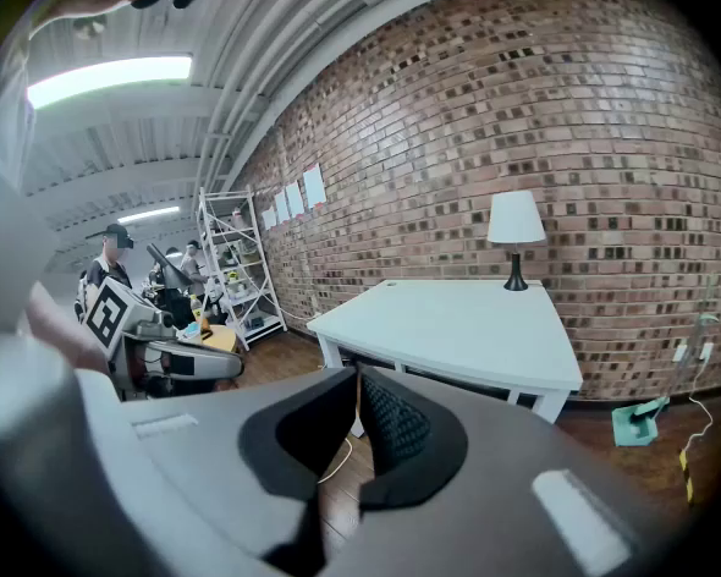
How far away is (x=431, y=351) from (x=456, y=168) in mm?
791

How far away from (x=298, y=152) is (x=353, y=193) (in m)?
0.75

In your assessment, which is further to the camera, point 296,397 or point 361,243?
point 361,243

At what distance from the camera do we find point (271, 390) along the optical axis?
0.07 m

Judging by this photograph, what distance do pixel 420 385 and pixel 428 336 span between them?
17.67 inches

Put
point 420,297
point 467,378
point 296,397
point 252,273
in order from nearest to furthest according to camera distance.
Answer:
point 296,397 → point 467,378 → point 420,297 → point 252,273

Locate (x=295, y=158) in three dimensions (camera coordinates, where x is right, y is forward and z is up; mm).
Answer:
(-567, 1339, 1123)

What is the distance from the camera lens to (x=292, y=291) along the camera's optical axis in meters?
2.05

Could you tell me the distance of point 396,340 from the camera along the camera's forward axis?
51.4 centimetres

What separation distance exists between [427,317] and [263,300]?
269.5 cm

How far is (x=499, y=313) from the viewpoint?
1.625 feet

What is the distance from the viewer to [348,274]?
1.36m

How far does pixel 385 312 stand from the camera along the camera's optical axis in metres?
0.71

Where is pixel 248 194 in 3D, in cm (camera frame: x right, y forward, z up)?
(-147.0, 203.6, 121.5)

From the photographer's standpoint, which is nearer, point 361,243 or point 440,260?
point 440,260

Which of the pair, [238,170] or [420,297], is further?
[238,170]

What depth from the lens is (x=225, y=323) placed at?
2.06 meters

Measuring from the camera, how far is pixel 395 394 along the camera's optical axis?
76 mm

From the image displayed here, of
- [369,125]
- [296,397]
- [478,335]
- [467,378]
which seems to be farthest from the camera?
[369,125]

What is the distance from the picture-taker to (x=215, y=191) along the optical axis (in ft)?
9.87

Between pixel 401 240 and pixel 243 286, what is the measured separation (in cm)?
219.7

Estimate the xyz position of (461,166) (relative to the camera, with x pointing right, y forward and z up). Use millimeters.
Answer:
(457, 676, 541)

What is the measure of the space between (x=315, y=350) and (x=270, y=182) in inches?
73.99
